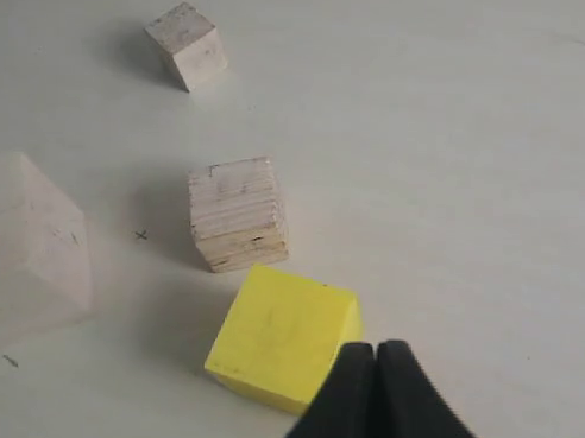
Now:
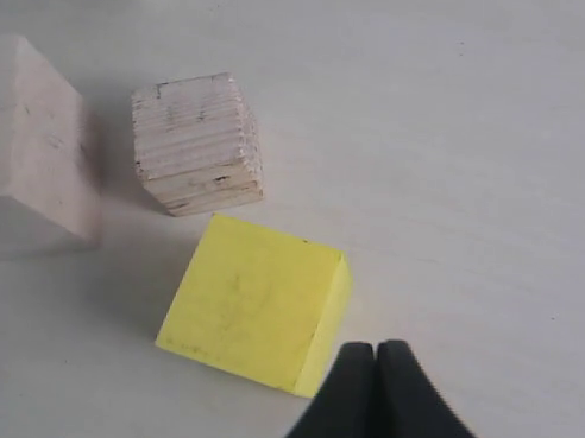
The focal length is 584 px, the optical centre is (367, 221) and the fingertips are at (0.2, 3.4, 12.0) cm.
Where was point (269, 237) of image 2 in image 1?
[296, 281]
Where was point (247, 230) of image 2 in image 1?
[279, 275]
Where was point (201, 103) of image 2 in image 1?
[244, 180]
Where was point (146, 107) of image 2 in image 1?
[200, 183]
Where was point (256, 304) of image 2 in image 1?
[285, 334]
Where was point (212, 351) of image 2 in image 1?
[249, 372]
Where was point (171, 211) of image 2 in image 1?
[213, 268]
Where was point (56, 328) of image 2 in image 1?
[114, 366]
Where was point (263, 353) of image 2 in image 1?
[291, 373]
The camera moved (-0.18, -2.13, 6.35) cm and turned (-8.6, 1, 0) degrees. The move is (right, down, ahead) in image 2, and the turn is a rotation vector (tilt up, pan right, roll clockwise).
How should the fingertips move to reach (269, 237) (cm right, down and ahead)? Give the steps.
Match in image 1: (296, 281)
Lens distortion: small
With the camera's turn undone = (296, 281) rotated by (8.6, -1, 0) degrees = (286, 193)
Parallax in y = 193 − 237 = -44 px
Pixels from centre = 193 − 221 = -28 px
Depth = (focal length × move down − pixels from centre × move ahead) / parallax = (584 × (-2.13) − (-28) × 6.35) / (-44) = (-1243.92 − (-177.8)) / (-44) = -1066.12 / (-44) = 24.2 cm
Right of the camera = (x − centre x) × depth / focal length = (269 − 367) × 24.2 / 584 = -4.1 cm
Down from the camera = (y − centre y) × depth / focal length = (237 − 221) × 24.2 / 584 = 0.7 cm
Offset = (right, down, depth) − fingertips = (-4.1, 0.7, 24.2) − (0.2, 3.4, 12.0) = (-4.3, -2.7, 12.2) cm
Between the fingers? no
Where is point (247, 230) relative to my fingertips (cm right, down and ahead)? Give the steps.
Match in image 1: (279, 275)
Lens distortion: small
With the camera's turn undone = (279, 275) rotated by (8.6, -1, 0) degrees = (269, 187)
Parallax in y = 187 − 230 = -43 px
Pixels from centre = 187 − 221 = -34 px
Depth = (focal length × move down − pixels from centre × move ahead) / parallax = (584 × (-2.13) − (-34) × 6.35) / (-43) = (-1243.92 − (-215.9)) / (-43) = -1028.02 / (-43) = 23.9 cm
Right of the camera = (x − centre x) × depth / focal length = (247 − 367) × 23.9 / 584 = -4.9 cm
Down from the camera = (y − centre y) × depth / focal length = (230 − 221) × 23.9 / 584 = 0.4 cm
Offset = (right, down, depth) − fingertips = (-4.9, 0.4, 23.9) − (0.2, 3.4, 12.0) = (-5.1, -3.0, 11.9) cm
Between the fingers? no
